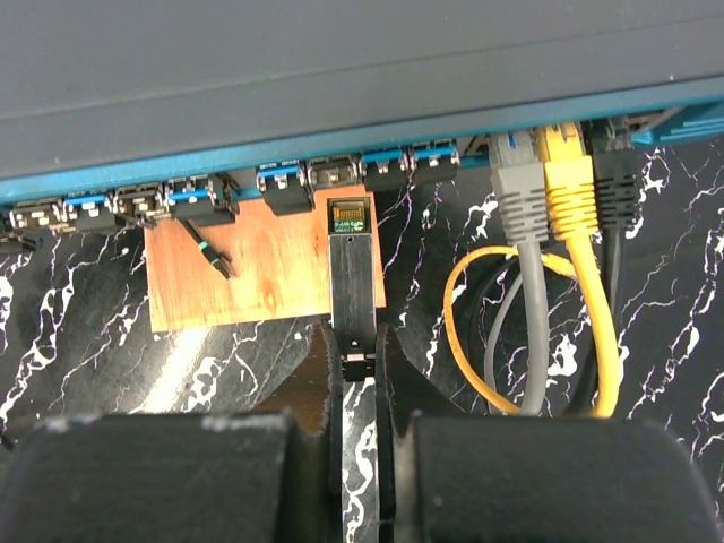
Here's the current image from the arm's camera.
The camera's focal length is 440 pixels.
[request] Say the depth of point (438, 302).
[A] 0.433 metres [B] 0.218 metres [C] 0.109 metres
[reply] [A]
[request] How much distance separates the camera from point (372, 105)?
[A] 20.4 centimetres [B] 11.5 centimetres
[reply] [B]
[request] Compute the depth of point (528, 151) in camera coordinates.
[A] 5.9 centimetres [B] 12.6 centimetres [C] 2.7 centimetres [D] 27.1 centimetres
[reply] [B]
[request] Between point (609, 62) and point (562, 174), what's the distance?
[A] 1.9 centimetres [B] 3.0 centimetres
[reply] [B]
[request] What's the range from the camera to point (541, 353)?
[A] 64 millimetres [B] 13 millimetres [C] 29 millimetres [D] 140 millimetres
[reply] [D]
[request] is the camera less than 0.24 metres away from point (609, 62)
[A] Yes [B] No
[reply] [A]
